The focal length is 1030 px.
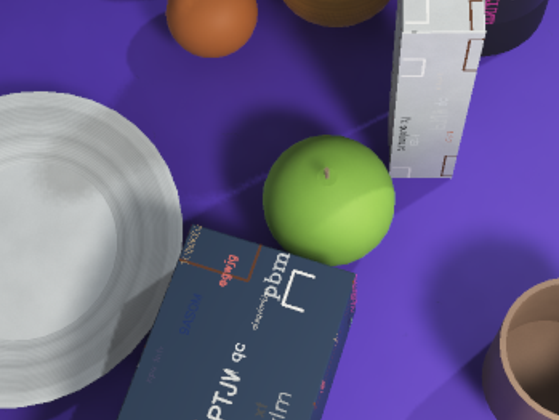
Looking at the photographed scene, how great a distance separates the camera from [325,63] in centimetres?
67.6

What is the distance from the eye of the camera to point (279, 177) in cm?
58.2

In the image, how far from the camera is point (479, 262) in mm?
621

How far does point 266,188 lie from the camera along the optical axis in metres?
0.59

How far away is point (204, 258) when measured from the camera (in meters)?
0.56

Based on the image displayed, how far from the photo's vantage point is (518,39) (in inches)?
26.03
